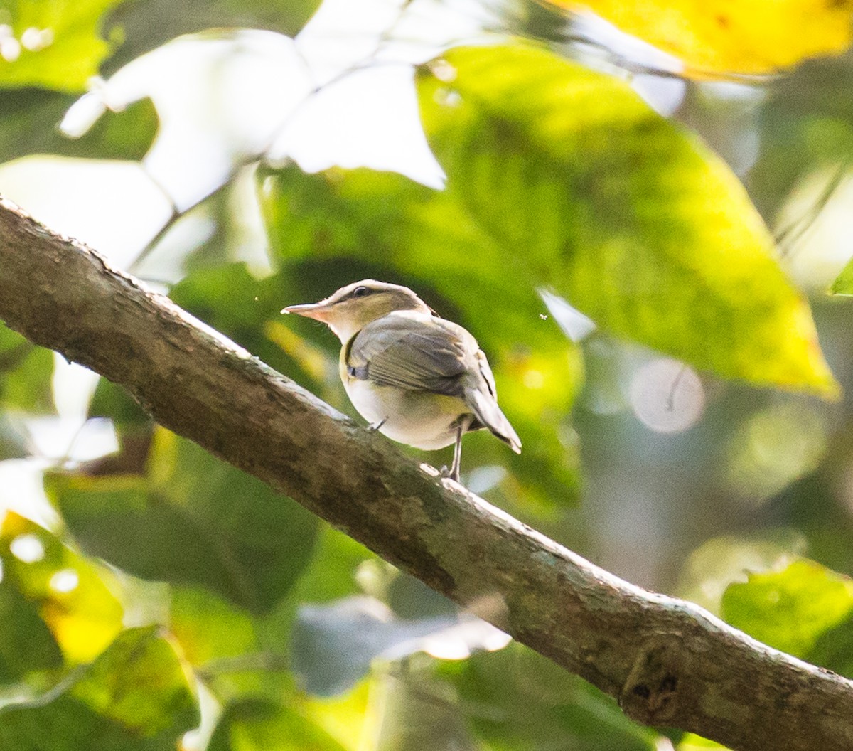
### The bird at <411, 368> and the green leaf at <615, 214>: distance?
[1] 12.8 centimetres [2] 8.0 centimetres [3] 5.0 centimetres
2

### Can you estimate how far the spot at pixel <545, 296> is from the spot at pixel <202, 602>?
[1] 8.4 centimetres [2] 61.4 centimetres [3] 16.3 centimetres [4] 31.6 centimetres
3

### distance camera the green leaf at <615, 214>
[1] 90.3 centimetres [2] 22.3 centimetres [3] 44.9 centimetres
3

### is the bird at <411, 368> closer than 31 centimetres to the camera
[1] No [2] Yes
1

